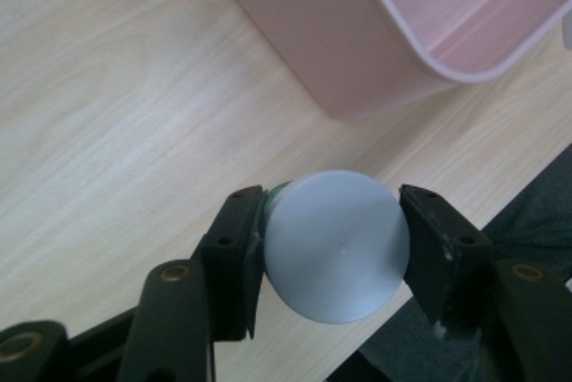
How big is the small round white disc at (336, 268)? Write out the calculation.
Physical size ≈ 3.3 cm
Edge pixels: (336, 171), (336, 322)
Apparent size = 322 - 171 = 151 px
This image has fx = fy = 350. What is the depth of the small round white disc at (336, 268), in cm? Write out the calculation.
Distance from the camera = focal length * physical size / apparent size = 350 * 3.3 / 151 = 7.6 cm
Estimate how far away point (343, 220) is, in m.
0.077
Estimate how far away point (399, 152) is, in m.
0.251
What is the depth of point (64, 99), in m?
0.202
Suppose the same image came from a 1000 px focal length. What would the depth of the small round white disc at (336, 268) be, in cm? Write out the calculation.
Distance from the camera = focal length * physical size / apparent size = 1000 * 3.3 / 151 = 21.9 cm
